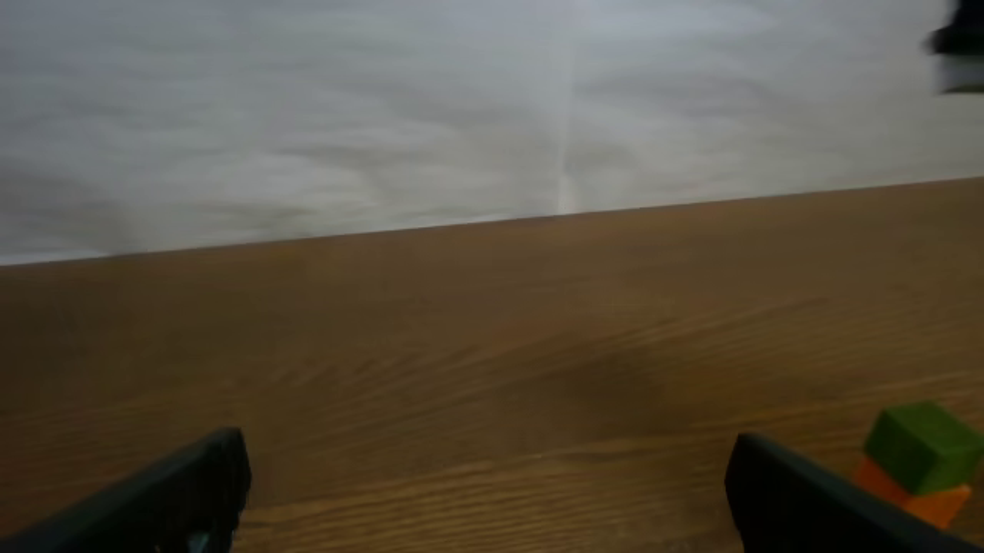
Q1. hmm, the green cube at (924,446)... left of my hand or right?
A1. Right, that's it.

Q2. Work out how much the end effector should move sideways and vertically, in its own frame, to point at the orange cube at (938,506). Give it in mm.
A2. It's 197 mm to the right and 114 mm down.

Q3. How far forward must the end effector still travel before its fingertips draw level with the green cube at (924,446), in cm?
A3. Around 9.5 cm forward.

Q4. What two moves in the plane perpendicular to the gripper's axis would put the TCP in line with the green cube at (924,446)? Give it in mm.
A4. In the gripper's frame, pointing the fingers straight at the green cube at (924,446) calls for a shift of 180 mm to the right and 81 mm down.

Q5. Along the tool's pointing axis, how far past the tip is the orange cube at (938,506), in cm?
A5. About 9.3 cm, forward only.

